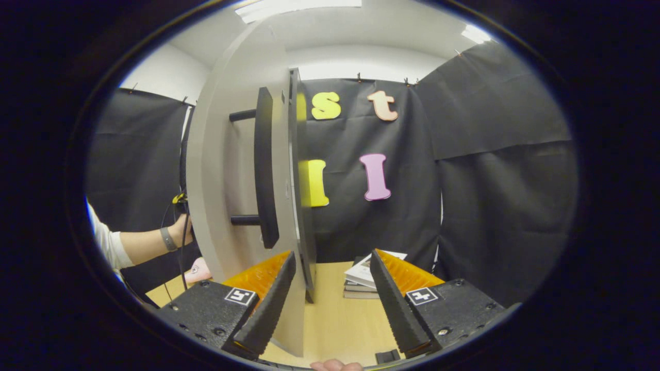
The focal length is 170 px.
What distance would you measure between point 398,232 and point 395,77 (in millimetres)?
367

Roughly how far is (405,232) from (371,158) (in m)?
0.161

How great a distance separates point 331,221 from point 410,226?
14.3cm

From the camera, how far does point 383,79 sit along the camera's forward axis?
10.35 inches

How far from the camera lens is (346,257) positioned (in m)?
0.267

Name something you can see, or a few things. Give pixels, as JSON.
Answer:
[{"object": "black bar handle", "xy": [264, 164]}, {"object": "wooden tabletop", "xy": [335, 320]}, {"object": "forearm", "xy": [147, 244]}]

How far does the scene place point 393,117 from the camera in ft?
0.848

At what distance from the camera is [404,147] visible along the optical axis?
26.2cm

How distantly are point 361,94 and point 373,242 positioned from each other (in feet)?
1.047

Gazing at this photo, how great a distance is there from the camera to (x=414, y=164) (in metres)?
0.262

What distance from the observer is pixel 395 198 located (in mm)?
266

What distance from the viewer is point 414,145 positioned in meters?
0.261

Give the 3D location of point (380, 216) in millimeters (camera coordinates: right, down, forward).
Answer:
(85, 52, 270)

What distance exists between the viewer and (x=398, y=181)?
0.264 metres

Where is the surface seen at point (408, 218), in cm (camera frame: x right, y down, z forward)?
(13.8, 5.8, 26.7)
